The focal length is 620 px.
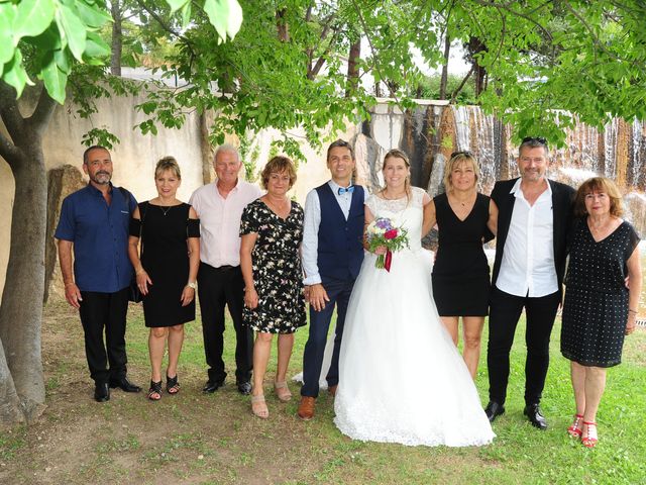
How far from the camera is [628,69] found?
4.25 meters

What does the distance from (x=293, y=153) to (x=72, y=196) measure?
4.46 metres

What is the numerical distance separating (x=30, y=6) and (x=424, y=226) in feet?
12.3

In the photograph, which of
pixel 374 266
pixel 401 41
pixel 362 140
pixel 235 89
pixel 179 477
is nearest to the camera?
pixel 179 477

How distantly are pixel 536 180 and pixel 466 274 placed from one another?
32.6 inches

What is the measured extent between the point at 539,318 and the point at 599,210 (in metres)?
0.88

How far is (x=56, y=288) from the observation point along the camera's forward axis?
871 cm

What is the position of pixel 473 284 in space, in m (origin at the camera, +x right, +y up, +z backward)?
(1.11, -0.31, -4.54)

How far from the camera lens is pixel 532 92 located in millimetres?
5812

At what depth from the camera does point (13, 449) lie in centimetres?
408

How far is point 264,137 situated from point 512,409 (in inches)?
375

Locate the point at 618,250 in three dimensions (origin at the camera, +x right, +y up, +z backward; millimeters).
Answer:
(1940, -50, -4059)

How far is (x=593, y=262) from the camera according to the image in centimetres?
414

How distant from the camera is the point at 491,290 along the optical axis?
4598 millimetres

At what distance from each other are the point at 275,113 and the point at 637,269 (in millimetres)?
3157

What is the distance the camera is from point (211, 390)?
17.1ft

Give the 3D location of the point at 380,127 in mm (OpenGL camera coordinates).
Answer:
(1459, 2930, -15797)

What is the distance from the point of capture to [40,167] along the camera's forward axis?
525cm

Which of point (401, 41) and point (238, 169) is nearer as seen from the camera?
point (238, 169)

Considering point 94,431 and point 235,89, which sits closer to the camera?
point 94,431

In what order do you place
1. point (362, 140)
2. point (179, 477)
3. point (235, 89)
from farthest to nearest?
point (362, 140), point (235, 89), point (179, 477)

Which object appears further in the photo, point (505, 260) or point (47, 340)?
point (47, 340)

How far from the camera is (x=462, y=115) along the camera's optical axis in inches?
632
